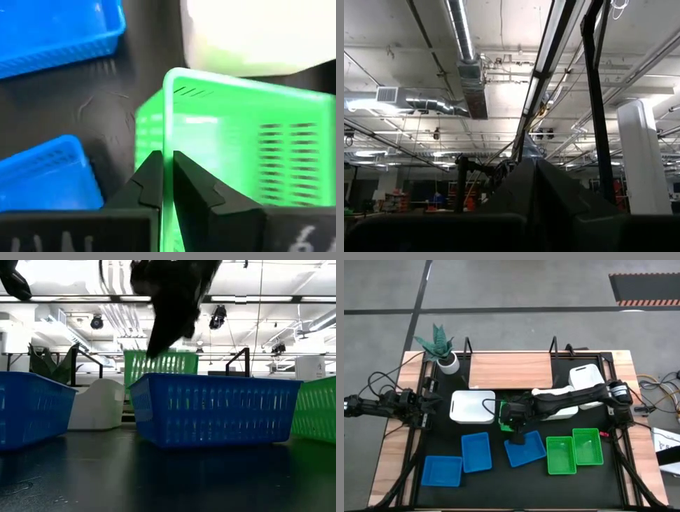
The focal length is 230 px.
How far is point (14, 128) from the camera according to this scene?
0.206 m

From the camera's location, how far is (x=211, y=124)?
0.193 metres

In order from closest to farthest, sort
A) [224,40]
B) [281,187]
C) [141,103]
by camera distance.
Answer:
[224,40], [281,187], [141,103]

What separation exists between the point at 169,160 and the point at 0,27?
23.4 centimetres

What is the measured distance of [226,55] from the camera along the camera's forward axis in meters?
0.171

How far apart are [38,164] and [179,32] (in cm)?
17.8

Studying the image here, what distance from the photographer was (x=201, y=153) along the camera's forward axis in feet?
0.617

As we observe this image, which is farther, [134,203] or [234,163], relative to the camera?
[234,163]

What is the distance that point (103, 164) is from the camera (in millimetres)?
210

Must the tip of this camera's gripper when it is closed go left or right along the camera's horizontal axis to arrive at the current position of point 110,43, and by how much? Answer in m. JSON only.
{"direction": "left", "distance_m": 0.049}

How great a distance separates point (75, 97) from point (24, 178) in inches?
3.37

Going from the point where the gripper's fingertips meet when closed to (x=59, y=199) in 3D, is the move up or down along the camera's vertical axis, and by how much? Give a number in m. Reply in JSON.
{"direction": "down", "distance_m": 0.048}

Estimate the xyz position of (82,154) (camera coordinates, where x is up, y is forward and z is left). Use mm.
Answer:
(-20, 157, 60)

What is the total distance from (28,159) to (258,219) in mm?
159

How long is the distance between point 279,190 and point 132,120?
5.33 inches

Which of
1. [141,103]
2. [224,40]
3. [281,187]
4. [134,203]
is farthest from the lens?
[141,103]

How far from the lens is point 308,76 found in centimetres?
23.9

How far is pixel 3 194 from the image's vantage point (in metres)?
0.196

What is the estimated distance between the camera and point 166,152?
0.100 meters

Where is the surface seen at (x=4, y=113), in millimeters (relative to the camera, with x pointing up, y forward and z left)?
(12, 206, 155)

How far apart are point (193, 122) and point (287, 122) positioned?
0.070 metres

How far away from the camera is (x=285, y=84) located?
0.236m

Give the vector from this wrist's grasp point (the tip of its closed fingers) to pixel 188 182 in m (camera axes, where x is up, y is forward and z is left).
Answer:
(-0.001, -0.032, -0.005)

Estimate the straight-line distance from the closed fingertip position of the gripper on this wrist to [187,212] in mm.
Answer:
32

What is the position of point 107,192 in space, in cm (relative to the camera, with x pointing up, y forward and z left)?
(-6.0, 20.7, 5.5)
